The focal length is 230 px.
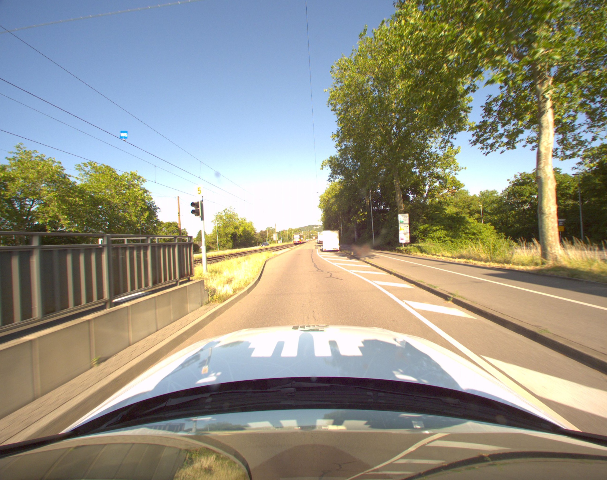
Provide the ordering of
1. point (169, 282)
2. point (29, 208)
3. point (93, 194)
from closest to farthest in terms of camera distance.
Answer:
point (169, 282) → point (29, 208) → point (93, 194)

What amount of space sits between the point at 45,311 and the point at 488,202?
67.6 metres

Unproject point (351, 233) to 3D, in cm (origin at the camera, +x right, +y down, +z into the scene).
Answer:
(869, -101, 4470)

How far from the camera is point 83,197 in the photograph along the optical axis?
2447cm

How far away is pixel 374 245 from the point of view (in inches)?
1038

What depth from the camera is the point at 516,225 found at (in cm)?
4829

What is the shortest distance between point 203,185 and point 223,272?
3363mm

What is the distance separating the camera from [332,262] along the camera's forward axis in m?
14.8

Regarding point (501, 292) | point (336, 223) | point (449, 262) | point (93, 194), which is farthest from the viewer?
point (336, 223)

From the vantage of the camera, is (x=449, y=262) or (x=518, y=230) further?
(x=518, y=230)

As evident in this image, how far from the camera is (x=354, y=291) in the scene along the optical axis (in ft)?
21.4

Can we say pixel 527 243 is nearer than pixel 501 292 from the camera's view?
No

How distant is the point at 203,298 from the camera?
16.4ft

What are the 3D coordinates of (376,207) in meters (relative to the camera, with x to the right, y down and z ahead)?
(10.71, -4.82, 35.35)

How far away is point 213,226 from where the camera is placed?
74903 mm

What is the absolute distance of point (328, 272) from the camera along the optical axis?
1033cm

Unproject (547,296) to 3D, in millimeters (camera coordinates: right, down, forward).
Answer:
(4968, 1182, 4708)

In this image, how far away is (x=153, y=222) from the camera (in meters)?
37.3

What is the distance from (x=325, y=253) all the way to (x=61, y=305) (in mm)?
21423

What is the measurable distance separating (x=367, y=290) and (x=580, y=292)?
4442mm

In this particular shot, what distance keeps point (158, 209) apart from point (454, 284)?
1631 inches

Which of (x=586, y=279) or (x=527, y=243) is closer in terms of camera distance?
(x=586, y=279)

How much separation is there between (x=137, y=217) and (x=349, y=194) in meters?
32.8
